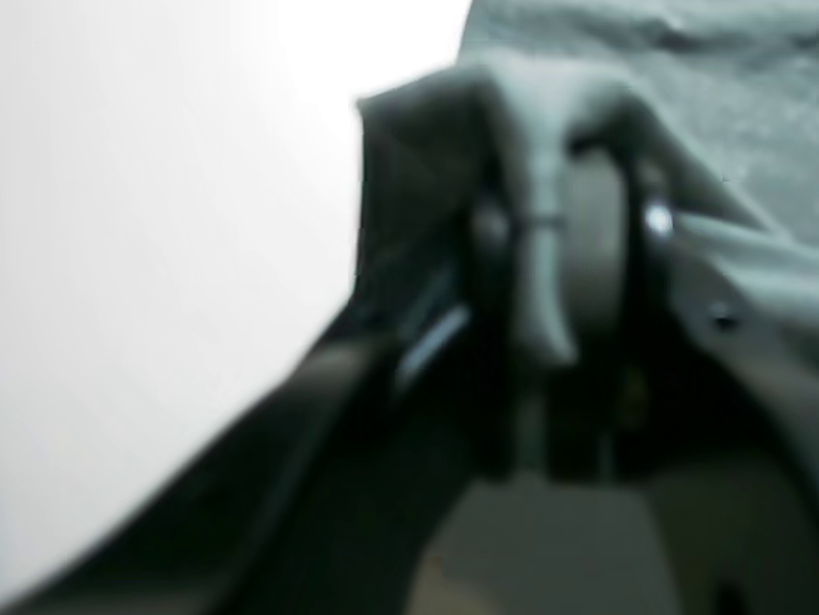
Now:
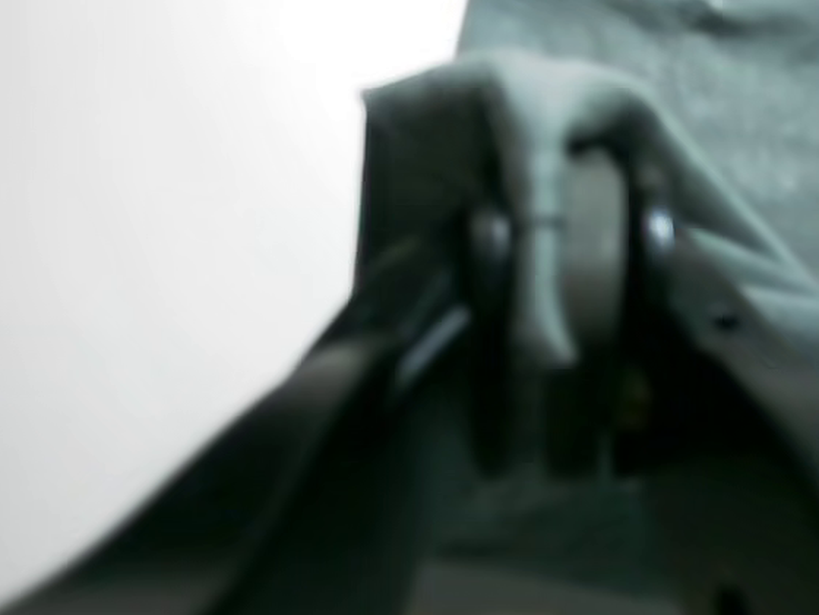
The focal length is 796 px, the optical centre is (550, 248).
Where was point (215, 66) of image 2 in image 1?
[249, 90]
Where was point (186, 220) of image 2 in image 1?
[223, 215]
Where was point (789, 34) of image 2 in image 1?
[738, 48]
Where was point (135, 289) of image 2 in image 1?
[180, 272]
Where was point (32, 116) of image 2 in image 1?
[96, 134]
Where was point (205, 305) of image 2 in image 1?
[239, 284]
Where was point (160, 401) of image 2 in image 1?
[199, 364]
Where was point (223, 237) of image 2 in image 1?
[254, 228]
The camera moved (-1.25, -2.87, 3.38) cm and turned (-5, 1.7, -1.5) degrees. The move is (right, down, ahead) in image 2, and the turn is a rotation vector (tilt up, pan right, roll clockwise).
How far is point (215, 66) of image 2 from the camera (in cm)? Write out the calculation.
Match in image 1: (249, 90)
Lens distortion: small
With the camera's turn undone = (249, 90) rotated by (5, -1.7, 1.5) degrees = (220, 5)
Shift in y = 5 − 66 = -61 px
Pixels from centre = 5 − 248 = -243 px
Depth = (focal length × move down − pixels from centre × move ahead) ÷ shift = (796 × (-2.87) − (-243) × 3.38) ÷ (-61) = (-2284.52 − (-821.34)) ÷ (-61) = -1463.18 ÷ (-61) = 24.0 cm
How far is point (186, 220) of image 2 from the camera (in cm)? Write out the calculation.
Match in image 1: (223, 215)
Lens distortion: small
With the camera's turn undone = (223, 215) rotated by (5, -1.7, 1.5) degrees = (194, 135)
Shift in y = 135 − 220 = -85 px
Pixels from centre = 135 − 248 = -113 px
Depth = (focal length × move down − pixels from centre × move ahead) ÷ shift = (796 × (-2.87) − (-113) × 3.38) ÷ (-85) = (-2284.52 − (-381.94)) ÷ (-85) = -1902.58 ÷ (-85) = 22.4 cm
